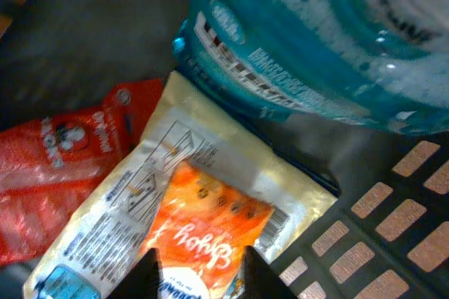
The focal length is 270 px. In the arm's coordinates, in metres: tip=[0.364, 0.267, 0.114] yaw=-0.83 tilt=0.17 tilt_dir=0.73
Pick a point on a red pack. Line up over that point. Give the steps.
Red pack: pixel (21, 174)
Spot straight below the gripper: (204, 199)
Error right in the image ~ -0.102 m
Error up in the image ~ 0.004 m
Image right, in the arm's axes = (cos(yaw), sin(yaw)) = (cos(-0.83), sin(-0.83)) = (0.675, -0.738)
Image up, in the arm's axes = (-sin(yaw), cos(yaw)) = (0.738, 0.675)
Move = error right * image right + error up * image up = -0.102 * (0.675, -0.738) + 0.004 * (0.738, 0.675) = (-0.066, 0.078) m
Target = tip + move = (0.364, 0.267) + (-0.066, 0.078) = (0.298, 0.345) m
Length of the move = sqrt((-0.066)**2 + 0.078**2) = 0.102 m
Lined up before moving (within 0.02 m)? 0.102 >= 0.02, so no
